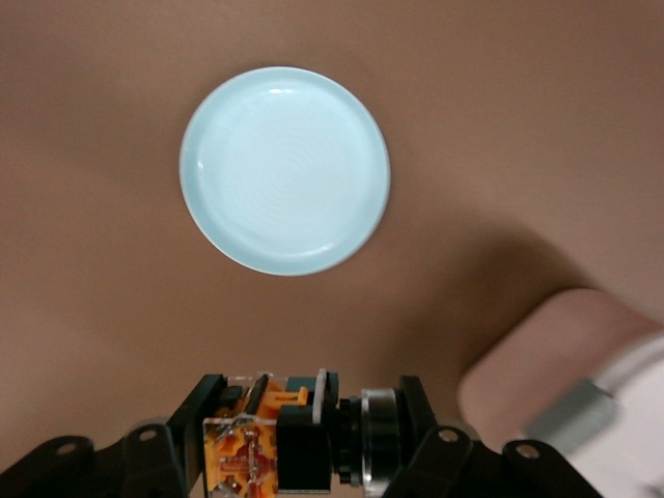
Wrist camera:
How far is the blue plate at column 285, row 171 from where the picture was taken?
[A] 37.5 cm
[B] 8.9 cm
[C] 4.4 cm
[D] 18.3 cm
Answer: [A] 37.5 cm
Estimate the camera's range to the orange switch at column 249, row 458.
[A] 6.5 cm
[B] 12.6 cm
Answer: [B] 12.6 cm
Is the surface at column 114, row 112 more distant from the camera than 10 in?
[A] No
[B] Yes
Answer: [B] Yes
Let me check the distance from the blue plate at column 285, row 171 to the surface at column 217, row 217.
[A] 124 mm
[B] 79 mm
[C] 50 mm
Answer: [B] 79 mm
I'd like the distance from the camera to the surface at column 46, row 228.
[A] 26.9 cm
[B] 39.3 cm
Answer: [B] 39.3 cm
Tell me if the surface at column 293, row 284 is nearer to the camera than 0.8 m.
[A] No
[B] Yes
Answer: [B] Yes
